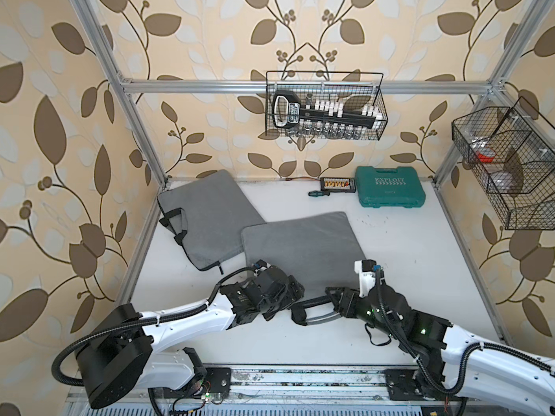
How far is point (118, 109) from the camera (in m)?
0.971
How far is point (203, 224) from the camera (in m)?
1.040
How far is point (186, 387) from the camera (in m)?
0.648
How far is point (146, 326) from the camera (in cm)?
45.5
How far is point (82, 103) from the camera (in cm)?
79.2
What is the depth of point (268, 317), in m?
0.756
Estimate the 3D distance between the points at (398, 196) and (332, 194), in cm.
25.1
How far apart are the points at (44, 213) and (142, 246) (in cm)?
43.9
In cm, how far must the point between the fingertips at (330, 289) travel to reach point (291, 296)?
11.6
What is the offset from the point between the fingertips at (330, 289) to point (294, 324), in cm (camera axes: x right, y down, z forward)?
-9.6, 12.1, 6.8
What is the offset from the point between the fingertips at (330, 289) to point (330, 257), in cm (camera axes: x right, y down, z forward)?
2.7, -5.9, 16.9
